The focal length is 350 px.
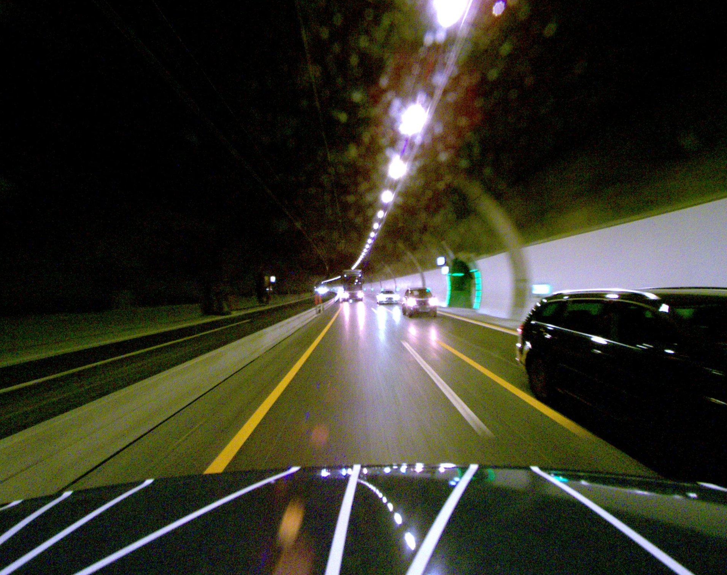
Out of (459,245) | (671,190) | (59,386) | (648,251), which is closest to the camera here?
(59,386)

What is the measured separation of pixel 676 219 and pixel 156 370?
11566mm

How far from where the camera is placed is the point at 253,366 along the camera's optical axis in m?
7.52

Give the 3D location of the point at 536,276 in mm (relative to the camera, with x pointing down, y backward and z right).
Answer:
(-433, -13438, 6671)

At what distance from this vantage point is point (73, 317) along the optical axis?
11694 mm

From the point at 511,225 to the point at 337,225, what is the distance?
23.4 m

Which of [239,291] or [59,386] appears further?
[239,291]

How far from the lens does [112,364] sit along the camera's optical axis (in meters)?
8.33

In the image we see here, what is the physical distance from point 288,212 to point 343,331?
47.9ft

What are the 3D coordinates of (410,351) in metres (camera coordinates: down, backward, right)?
(1.69, -9.17, 1.25)

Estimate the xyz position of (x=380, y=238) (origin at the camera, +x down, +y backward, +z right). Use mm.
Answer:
(-5329, -37808, 1816)

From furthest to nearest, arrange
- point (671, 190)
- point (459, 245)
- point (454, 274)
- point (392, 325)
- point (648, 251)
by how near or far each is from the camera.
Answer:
point (454, 274) > point (459, 245) > point (392, 325) > point (648, 251) > point (671, 190)

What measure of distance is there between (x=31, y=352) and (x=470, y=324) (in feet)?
49.5

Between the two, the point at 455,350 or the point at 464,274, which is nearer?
the point at 455,350

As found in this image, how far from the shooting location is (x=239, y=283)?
2893 cm

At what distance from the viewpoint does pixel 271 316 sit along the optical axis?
73.2 feet

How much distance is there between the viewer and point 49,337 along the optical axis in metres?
10.6

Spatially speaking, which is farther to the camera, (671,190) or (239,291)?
(239,291)

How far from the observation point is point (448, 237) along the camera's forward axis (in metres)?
21.5

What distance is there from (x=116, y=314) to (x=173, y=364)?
7.91 meters

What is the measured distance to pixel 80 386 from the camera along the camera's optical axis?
6.38 metres

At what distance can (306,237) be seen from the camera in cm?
3807

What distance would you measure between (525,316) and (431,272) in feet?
84.5
